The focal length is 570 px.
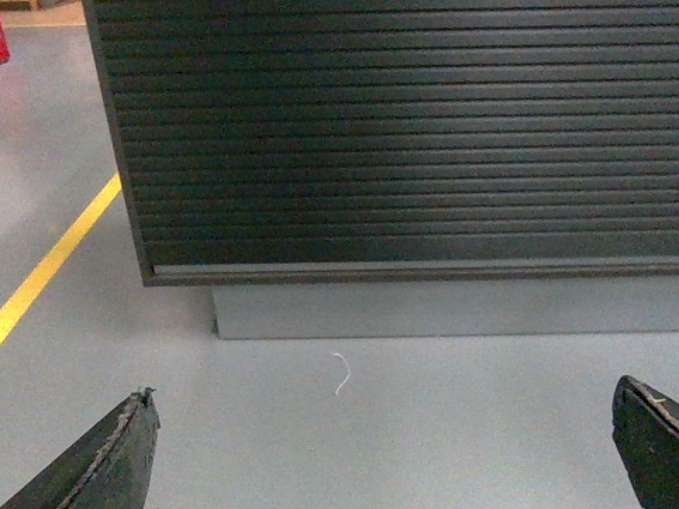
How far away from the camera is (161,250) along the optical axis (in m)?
0.89

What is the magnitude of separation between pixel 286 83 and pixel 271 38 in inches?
2.37

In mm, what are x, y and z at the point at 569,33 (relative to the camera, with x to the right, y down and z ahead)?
(297, -287, 736)

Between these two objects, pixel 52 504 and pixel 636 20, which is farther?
pixel 636 20

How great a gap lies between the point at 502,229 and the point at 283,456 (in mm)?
471

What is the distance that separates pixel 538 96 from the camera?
2.545ft

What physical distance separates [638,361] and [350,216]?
0.57 m

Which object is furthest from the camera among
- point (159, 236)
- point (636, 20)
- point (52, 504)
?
point (159, 236)

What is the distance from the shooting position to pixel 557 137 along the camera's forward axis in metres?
0.80

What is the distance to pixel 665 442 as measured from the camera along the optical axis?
85 millimetres

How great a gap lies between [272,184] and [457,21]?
33.3 centimetres

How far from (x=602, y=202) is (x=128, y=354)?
0.82m

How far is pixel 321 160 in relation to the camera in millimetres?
818

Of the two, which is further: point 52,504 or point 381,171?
point 381,171

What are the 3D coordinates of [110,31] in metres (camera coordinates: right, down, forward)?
(-0.299, -0.291, 0.734)

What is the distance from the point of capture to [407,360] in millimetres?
983

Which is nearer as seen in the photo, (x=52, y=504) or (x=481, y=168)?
(x=52, y=504)

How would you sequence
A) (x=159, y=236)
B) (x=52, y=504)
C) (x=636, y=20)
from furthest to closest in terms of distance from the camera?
(x=159, y=236)
(x=636, y=20)
(x=52, y=504)

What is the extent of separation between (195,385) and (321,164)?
0.42 metres

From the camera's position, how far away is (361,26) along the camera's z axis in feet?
2.40

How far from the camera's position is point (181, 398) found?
901 mm

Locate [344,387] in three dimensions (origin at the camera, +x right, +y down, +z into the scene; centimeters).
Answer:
(0.8, 21.7, 92.3)

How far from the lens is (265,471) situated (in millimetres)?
779
